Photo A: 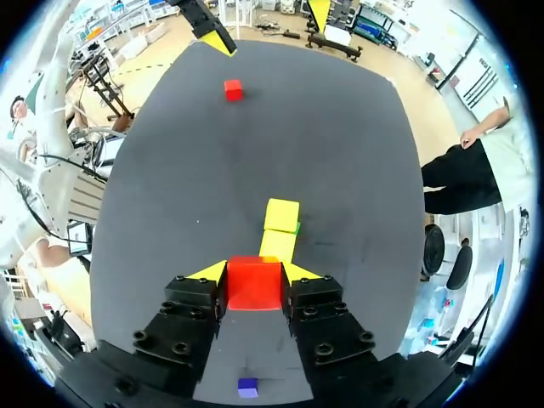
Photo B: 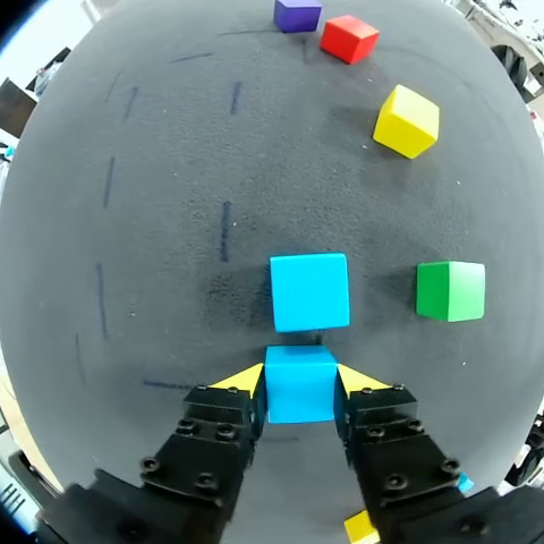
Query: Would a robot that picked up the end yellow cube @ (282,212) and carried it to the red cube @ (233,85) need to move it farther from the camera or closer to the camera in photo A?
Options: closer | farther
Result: farther
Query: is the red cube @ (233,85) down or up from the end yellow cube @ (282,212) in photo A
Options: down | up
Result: up
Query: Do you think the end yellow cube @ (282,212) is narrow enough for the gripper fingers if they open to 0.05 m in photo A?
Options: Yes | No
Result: Yes
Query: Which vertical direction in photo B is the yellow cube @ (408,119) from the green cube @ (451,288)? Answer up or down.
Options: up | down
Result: up
